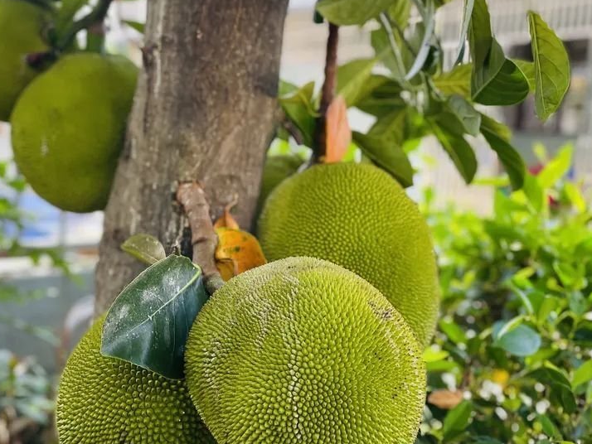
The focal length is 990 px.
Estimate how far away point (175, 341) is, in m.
0.96
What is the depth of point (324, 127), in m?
1.25
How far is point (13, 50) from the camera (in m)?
1.41
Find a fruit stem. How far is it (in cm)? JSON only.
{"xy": [332, 44], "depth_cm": 127.4}
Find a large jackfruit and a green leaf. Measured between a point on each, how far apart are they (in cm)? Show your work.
Large jackfruit: at (305, 374), depth ~ 86.9 cm
Green leaf: at (156, 316), depth ~ 94.2 cm
Difference across the image ~ 14.3 cm
Depth difference = 94.2 - 86.9 = 7.3 cm
Straight-line distance = sqrt(difference across the image**2 + depth difference**2) = sqrt(14.3**2 + 7.3**2) = 16.1 cm
